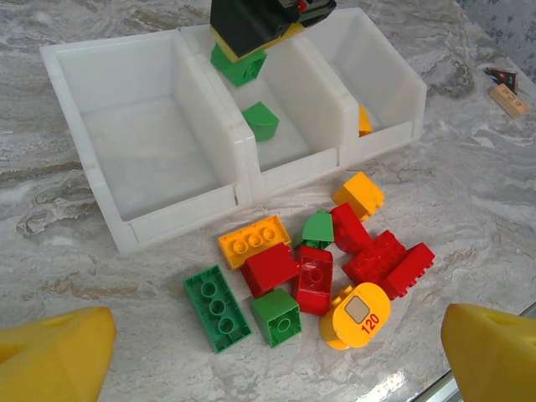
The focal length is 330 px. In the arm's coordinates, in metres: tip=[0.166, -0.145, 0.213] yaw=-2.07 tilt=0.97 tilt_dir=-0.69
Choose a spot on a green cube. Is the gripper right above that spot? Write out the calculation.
Green cube: pixel (243, 71)
Spot straight below the gripper: (212, 361)
Error right in the image ≈ 0.001 m
Error up in the image ≈ 0.245 m
Image right, in the arm's axes = (cos(yaw), sin(yaw)) = (cos(-2.07), sin(-2.07)) = (-0.479, -0.878)
Image up, in the arm's axes = (-sin(yaw), cos(yaw)) = (0.878, -0.479)
Move = error right · image right + error up · image up = 0.001 · (-0.479, -0.878) + 0.245 · (0.878, -0.479) = (0.215, -0.118) m
Goal = tip + move = (0.166, -0.145) + (0.215, -0.118) = (0.381, -0.263) m
Length of the move = √(0.215² + (-0.118)²) = 0.245 m
Lined up (within 0.02 m)? 0.245 ≥ 0.02, so no
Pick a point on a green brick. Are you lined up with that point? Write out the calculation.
Green brick: pixel (222, 318)
Spot straight below the gripper: (212, 361)
Error right in the image ≈ 0.003 m
Error up in the image ≈ 0.030 m
Image right, in the arm's axes = (cos(yaw), sin(yaw)) = (cos(-2.07), sin(-2.07)) = (-0.479, -0.878)
Image up, in the arm's axes = (-sin(yaw), cos(yaw)) = (0.878, -0.479)
Move = error right · image right + error up · image up = 0.003 · (-0.479, -0.878) + 0.030 · (0.878, -0.479) = (0.025, -0.017) m
Goal = tip + move = (0.166, -0.145) + (0.025, -0.017) = (0.191, -0.162) m
Length of the move = √(0.025² + (-0.017)²) = 0.030 m
Lined up (within 0.02 m)? 0.030 ≥ 0.02, so no
